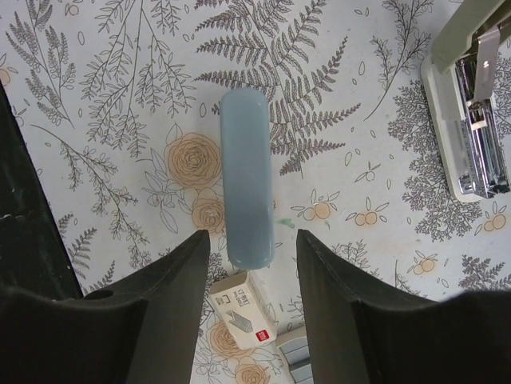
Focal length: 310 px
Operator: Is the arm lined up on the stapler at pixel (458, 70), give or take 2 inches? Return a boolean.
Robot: False
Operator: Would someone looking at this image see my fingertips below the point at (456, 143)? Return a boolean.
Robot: True
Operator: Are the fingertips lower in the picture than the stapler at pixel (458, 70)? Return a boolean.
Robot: True
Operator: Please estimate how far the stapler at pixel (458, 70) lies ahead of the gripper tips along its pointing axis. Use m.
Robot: 0.088
